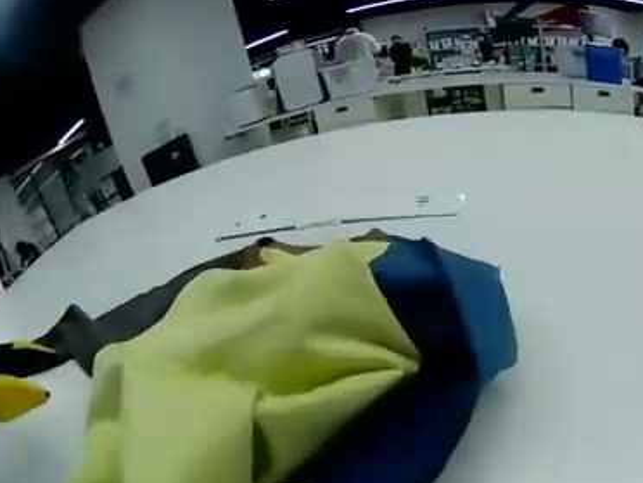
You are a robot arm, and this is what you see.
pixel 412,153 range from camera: 55.8 cm
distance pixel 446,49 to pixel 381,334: 635.8 cm
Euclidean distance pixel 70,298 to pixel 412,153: 62.0 cm
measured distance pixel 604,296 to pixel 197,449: 23.3 cm
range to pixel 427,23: 519.4 cm
